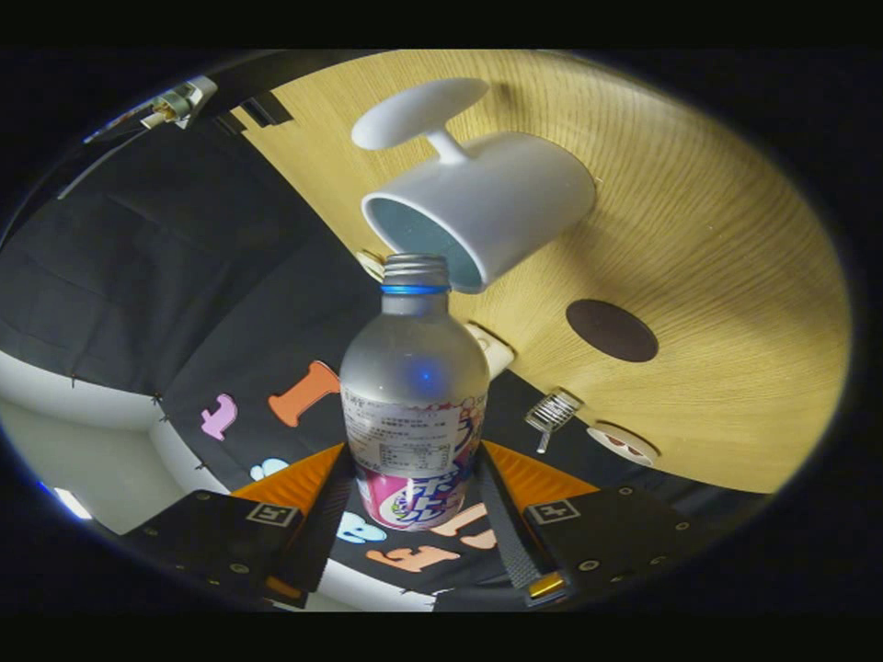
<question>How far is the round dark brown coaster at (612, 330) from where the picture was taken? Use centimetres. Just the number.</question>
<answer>19.0</answer>
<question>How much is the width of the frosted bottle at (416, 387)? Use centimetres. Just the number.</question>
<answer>5.7</answer>
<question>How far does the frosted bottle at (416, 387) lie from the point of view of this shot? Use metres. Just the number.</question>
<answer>0.100</answer>
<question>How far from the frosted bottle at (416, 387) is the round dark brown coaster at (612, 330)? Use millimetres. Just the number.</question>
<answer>181</answer>
